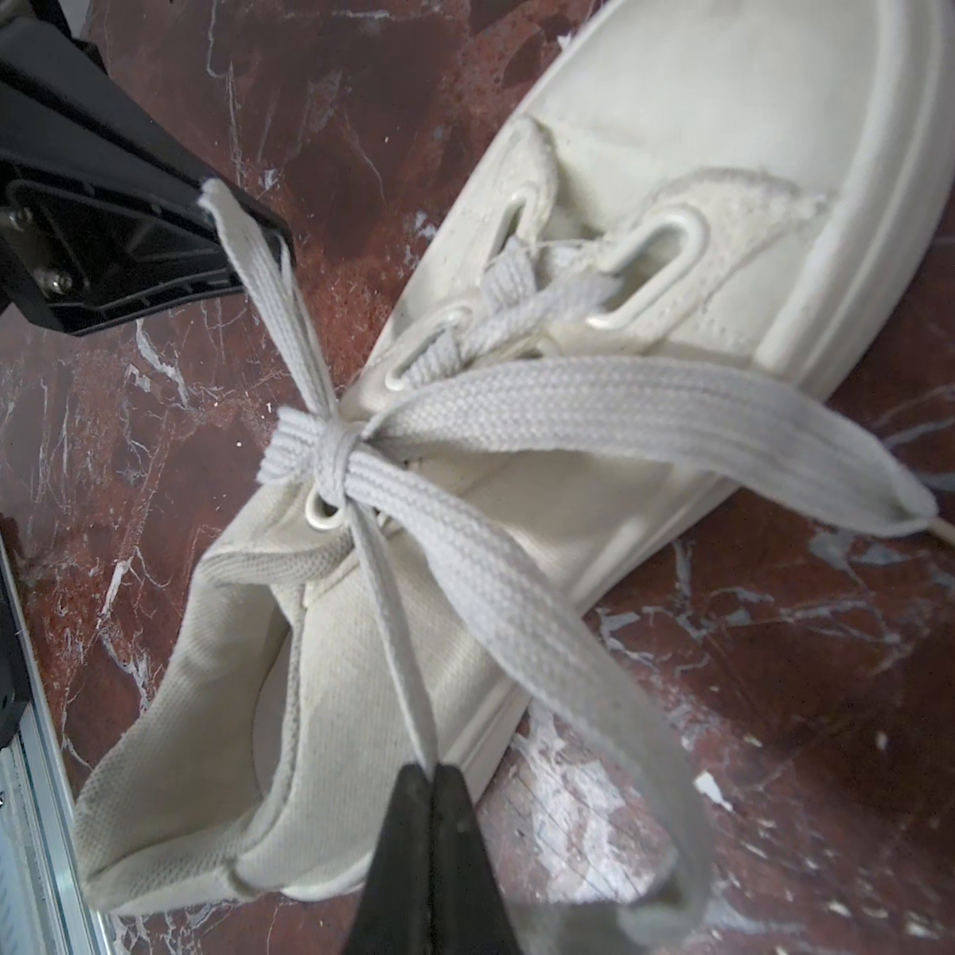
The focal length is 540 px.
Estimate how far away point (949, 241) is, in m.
0.112
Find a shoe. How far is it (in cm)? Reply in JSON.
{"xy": [673, 256], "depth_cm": 9.6}
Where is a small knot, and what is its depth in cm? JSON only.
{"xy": [339, 439], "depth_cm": 10.6}
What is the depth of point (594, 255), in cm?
10.2
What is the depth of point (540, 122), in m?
0.119
